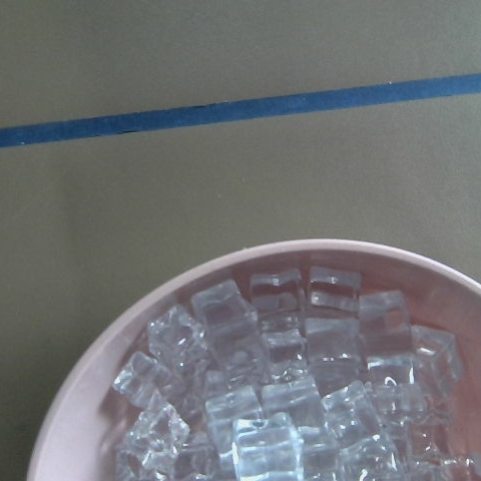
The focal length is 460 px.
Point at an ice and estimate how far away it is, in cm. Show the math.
Position in the image: (268, 445)
Opposite edges: (233, 446), (302, 446)
Size in pixels = 302 − 233 = 69 px
True size ≈ 3.0 cm
Depth = focal length × true size ÷ size in pixels = 460 × 3.0 ÷ 69 = 20.0 cm
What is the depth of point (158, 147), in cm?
24.6
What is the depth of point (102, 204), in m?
0.248
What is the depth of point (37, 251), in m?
0.248
